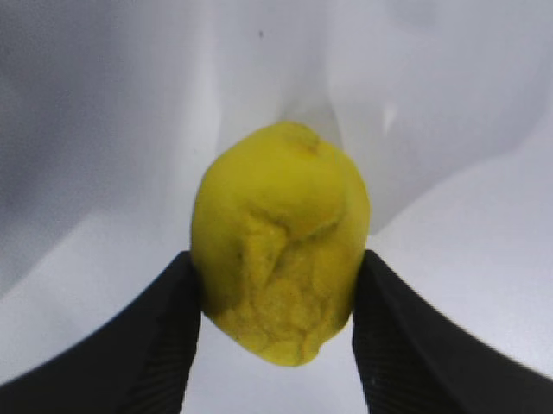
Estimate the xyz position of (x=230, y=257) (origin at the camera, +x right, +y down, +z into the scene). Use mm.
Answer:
(-12, 16, 103)

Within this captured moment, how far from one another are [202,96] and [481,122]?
82mm

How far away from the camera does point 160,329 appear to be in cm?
8.1

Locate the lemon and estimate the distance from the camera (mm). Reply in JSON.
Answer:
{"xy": [280, 258], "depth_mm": 102}

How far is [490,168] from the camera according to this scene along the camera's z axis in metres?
0.125

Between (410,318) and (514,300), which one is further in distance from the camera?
(514,300)

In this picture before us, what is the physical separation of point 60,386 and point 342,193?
0.233 feet

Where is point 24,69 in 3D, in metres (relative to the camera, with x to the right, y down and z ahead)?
(-0.081, -0.039, 0.136)

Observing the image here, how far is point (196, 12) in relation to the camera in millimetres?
121

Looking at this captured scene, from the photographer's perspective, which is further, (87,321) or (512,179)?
(87,321)

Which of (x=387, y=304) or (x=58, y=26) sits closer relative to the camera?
(x=387, y=304)

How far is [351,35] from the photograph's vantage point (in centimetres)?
11.7

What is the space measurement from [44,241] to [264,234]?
106 millimetres

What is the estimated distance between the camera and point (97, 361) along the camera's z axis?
0.068 m

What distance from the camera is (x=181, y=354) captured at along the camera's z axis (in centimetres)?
9.7

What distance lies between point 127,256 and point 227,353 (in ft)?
0.181

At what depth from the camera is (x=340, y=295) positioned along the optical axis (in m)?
0.108

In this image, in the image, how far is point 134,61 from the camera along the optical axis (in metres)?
0.129
